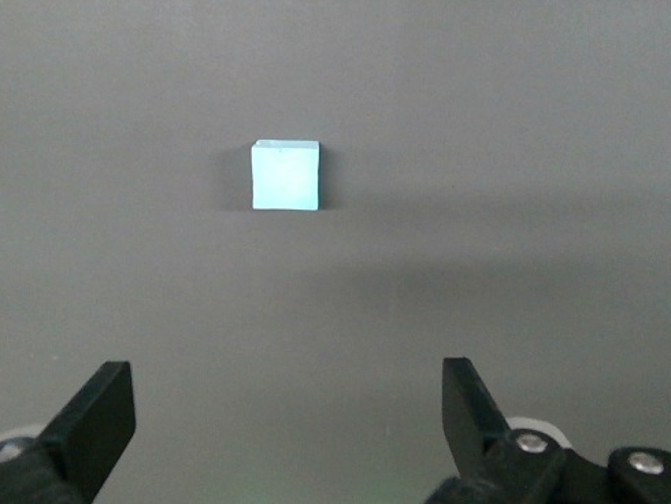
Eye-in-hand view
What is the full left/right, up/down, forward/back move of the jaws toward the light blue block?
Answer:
2.6 cm to the left, 6.1 cm up, 32.9 cm forward.
